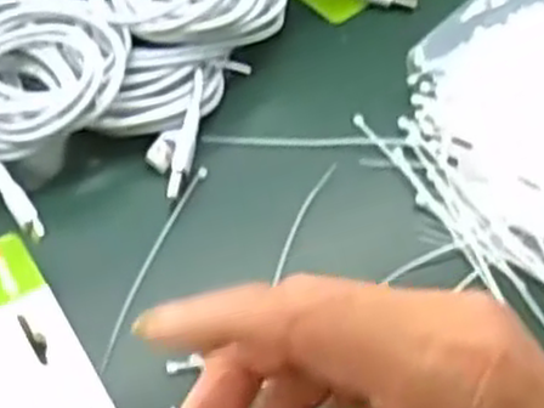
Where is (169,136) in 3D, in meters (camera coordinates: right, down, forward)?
(-0.050, -0.033, 0.430)

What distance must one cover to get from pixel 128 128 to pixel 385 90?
0.132 m

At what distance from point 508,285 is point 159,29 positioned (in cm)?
20.1

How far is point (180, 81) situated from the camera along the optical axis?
43.7cm

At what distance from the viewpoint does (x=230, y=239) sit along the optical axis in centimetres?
41.1

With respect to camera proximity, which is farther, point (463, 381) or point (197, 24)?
point (197, 24)

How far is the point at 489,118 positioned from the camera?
0.439m

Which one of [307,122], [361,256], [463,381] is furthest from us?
[307,122]

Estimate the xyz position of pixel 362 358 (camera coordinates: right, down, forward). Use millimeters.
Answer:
(22, 38, 219)

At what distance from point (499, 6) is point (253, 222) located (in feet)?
0.553

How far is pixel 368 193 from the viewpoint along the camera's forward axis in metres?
0.428

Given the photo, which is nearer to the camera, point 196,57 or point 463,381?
point 463,381

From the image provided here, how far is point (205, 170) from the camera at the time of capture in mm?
432

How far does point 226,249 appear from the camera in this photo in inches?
16.05

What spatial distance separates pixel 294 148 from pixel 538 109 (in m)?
0.118

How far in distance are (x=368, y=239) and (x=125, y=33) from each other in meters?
0.155

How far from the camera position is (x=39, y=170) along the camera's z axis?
45.9cm

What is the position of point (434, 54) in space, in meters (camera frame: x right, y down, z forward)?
(0.081, -0.075, 0.456)

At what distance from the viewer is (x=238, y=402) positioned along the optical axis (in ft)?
0.857

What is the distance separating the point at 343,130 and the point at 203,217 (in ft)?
0.286

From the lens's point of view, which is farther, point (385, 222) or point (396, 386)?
point (385, 222)

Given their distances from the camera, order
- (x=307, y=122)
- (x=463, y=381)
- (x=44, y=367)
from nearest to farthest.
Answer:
(x=463, y=381) → (x=44, y=367) → (x=307, y=122)

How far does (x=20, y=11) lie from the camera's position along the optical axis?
0.447 meters
